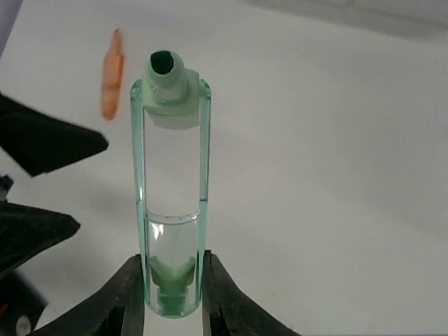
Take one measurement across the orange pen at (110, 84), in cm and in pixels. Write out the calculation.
Physical size ≈ 11.7 cm
Edge pixels: (107, 119), (117, 30)
Apparent size = √((117 - 107)² + (119 - 30)²) = 90 px
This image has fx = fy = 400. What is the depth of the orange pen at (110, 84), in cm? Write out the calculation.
Depth = focal length · physical size / apparent size = 400 · 11.7 / 90 = 52.0 cm
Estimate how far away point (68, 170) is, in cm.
53.9
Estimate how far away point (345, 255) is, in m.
0.318
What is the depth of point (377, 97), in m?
0.322
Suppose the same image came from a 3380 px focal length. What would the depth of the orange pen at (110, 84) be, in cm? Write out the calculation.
Depth = focal length · physical size / apparent size = 3380 · 11.7 / 90 = 439.4 cm
